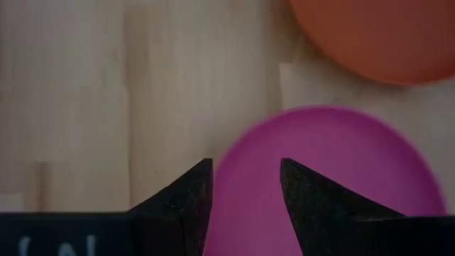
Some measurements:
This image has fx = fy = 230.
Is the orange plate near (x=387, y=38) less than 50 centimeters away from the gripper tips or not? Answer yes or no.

Yes

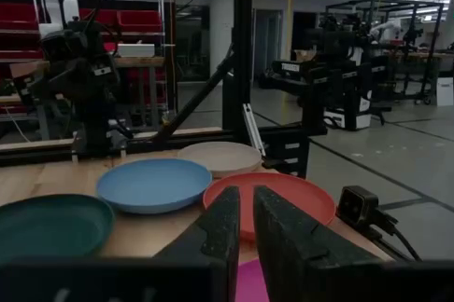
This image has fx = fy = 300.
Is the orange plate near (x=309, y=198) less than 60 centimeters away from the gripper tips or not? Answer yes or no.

Yes

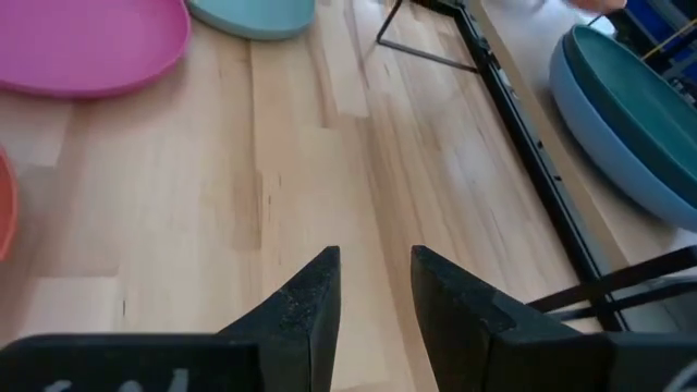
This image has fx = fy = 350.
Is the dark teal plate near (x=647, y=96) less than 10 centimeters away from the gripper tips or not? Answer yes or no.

No

